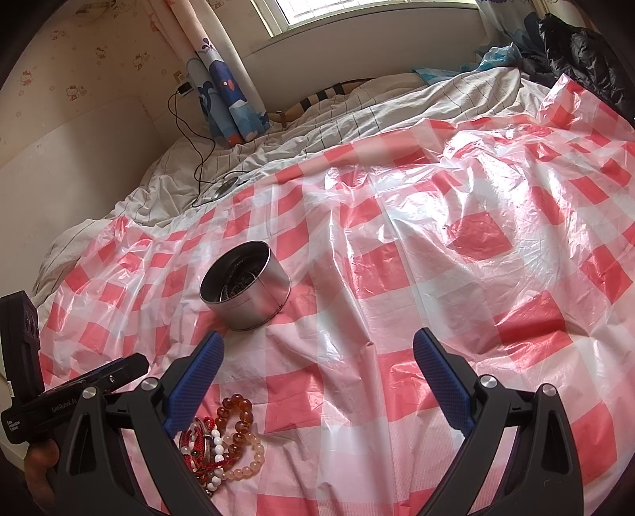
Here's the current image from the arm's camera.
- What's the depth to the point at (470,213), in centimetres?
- about 21.7 cm
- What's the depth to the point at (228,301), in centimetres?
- about 22.5 cm
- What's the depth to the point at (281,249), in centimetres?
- about 33.7 cm
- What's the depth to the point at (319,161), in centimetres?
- about 44.4 cm
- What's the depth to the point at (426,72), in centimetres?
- about 63.5 cm
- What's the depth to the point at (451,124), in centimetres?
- about 38.5 cm
